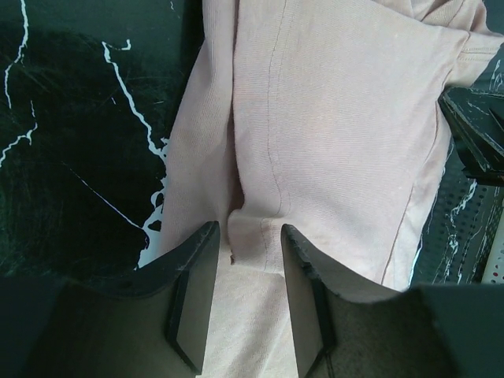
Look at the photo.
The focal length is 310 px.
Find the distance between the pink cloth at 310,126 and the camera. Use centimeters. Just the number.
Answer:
16.8
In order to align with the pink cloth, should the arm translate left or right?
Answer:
right
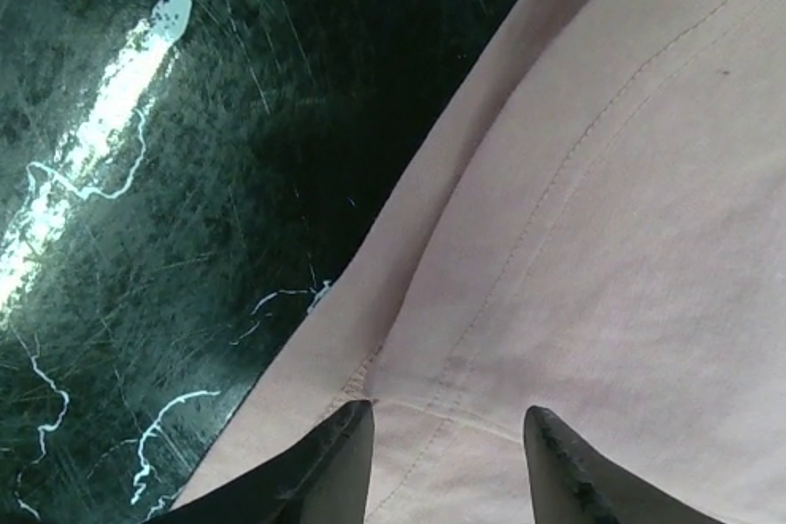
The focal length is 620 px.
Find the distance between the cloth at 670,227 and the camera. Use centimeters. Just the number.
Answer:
16.1
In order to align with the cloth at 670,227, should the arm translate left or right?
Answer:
right
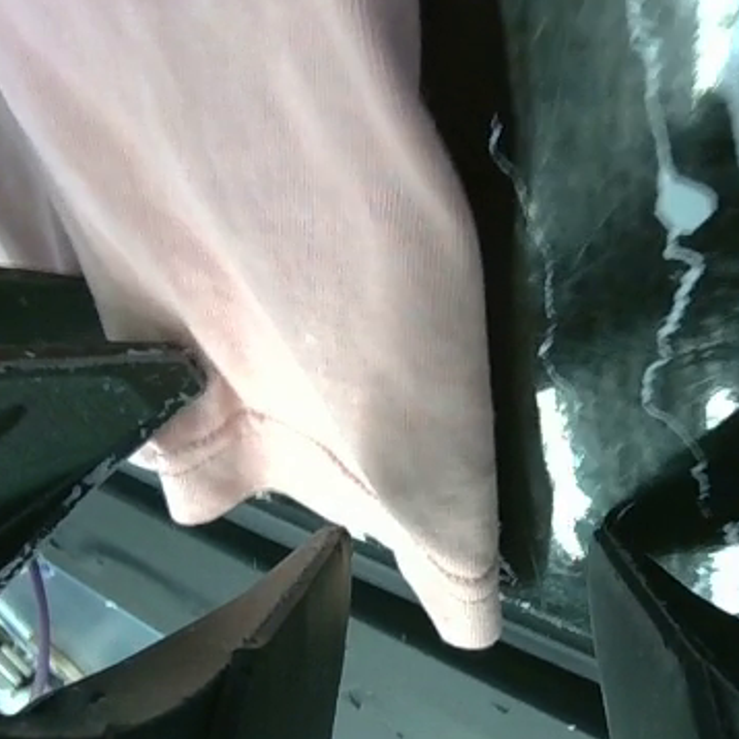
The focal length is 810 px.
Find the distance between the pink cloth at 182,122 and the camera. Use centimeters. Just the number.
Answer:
12.8
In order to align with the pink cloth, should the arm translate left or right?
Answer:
left
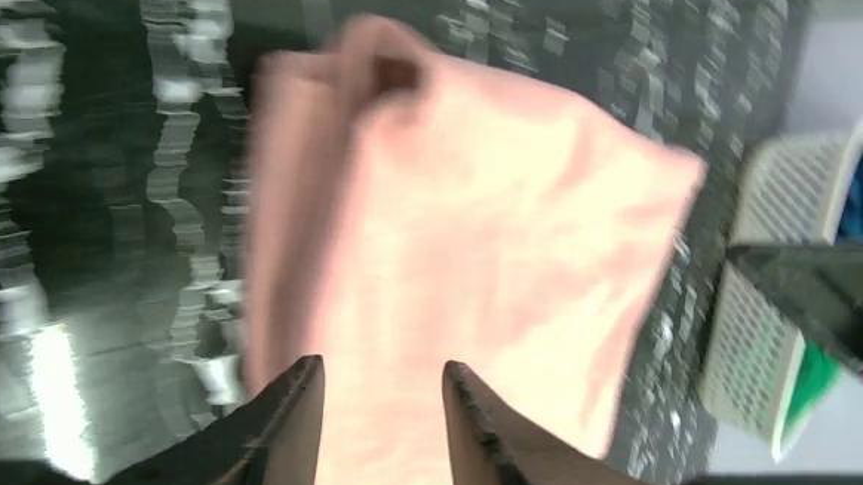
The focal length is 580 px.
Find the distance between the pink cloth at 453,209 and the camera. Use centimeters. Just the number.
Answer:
22.8
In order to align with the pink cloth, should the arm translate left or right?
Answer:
right
